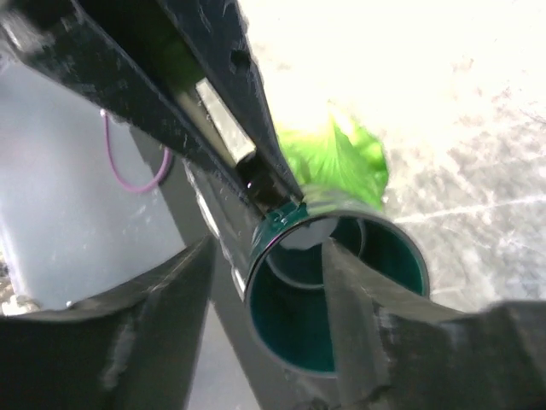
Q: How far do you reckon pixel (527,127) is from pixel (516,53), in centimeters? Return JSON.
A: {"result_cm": 7.3}
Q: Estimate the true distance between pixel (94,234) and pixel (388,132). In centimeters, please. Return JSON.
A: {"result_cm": 46.9}
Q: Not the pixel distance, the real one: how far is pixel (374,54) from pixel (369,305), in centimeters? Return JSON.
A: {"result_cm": 36.4}
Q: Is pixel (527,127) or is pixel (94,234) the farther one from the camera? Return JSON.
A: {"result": "pixel (94,234)"}
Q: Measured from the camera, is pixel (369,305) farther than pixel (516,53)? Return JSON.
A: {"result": false}
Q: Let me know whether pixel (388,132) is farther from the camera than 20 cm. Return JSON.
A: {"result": true}
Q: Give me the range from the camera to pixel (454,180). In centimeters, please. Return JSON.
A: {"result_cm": 33.5}
